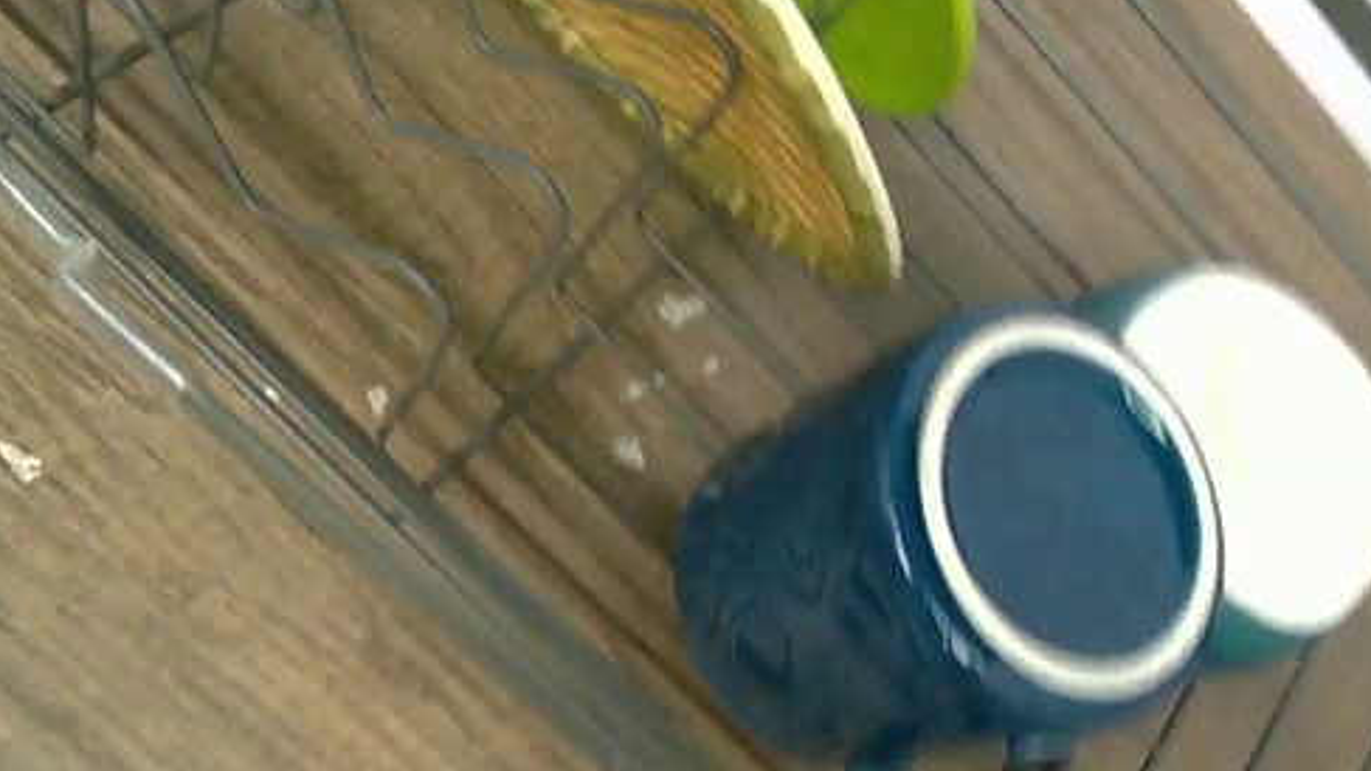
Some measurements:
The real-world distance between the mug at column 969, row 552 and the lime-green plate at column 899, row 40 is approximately 13.9 cm.
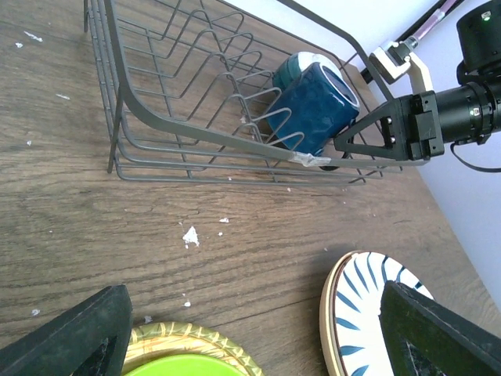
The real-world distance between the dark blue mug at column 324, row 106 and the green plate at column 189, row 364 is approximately 28.3 cm.
